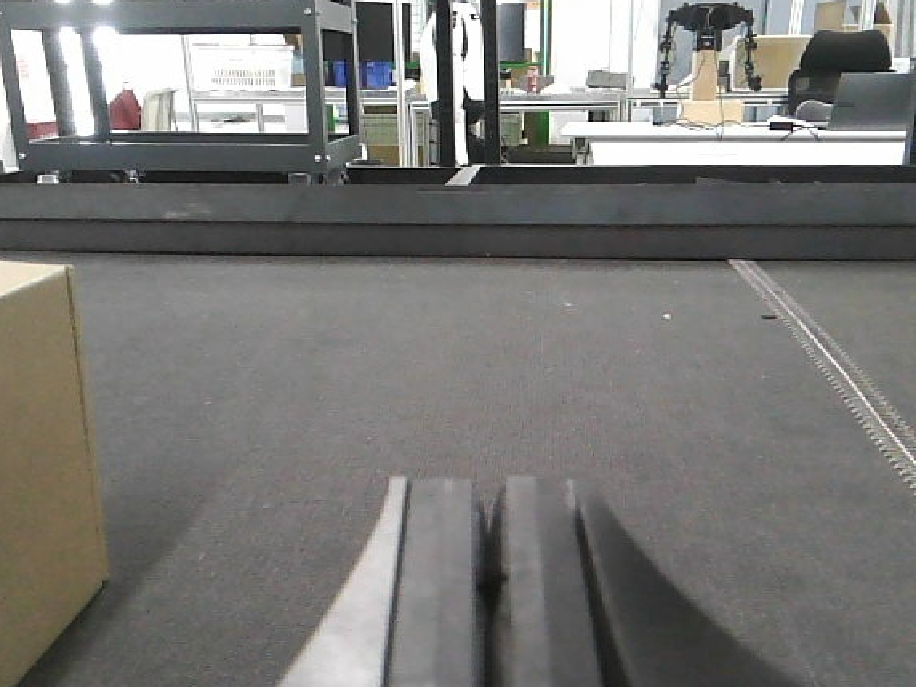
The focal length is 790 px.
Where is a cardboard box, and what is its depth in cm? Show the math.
Pixel: (24, 470)
Edge pixels: (38, 265), (38, 660)
Span in the image = 660 - 265 = 395 px
Physical span ~ 16.0 cm
Depth = focal length * physical span / span in the image = 790 * 16.0 / 395 = 32.0 cm
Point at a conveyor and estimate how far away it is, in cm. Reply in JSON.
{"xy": [609, 359], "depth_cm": 64.5}
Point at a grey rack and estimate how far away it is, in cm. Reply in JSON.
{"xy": [176, 16], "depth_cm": 167.2}
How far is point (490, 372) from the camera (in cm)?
62.2
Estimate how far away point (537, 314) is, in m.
0.761
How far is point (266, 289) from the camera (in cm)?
85.0
